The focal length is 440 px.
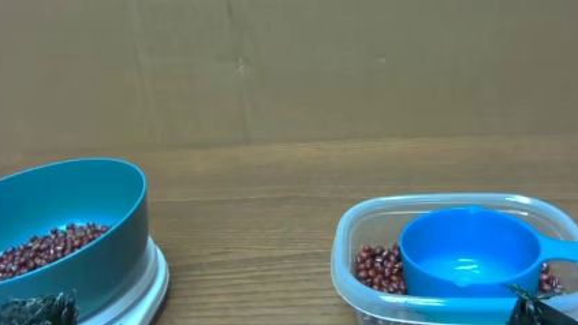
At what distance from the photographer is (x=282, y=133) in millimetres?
645

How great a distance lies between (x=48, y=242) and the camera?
1.217 ft

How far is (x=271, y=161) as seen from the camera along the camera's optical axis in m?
0.593

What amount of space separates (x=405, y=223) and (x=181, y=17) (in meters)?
0.422

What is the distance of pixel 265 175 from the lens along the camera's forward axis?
557mm

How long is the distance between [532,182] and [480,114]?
0.142 metres

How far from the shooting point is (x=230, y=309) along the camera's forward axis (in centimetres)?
35.6

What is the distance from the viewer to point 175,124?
2.183ft

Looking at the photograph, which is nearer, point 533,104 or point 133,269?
point 133,269

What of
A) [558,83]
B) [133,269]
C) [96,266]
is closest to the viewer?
[96,266]

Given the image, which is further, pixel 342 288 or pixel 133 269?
pixel 133 269

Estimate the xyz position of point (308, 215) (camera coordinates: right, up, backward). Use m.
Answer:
(0.020, -0.055, -0.465)

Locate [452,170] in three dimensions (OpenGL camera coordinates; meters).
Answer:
(0.193, -0.009, -0.519)

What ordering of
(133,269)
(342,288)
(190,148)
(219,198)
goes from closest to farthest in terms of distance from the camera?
(342,288)
(133,269)
(219,198)
(190,148)

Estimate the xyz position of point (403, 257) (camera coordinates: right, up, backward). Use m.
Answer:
(0.072, -0.060, -0.279)

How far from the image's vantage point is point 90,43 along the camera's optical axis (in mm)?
630

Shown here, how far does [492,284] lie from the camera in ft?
0.808

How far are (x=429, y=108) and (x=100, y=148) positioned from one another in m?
0.502

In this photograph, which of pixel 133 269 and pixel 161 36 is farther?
pixel 161 36

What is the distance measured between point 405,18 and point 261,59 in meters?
0.194

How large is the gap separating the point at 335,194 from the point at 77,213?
26.1 cm

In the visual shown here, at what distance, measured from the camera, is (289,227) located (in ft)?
1.480

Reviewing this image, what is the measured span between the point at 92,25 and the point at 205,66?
0.169 meters
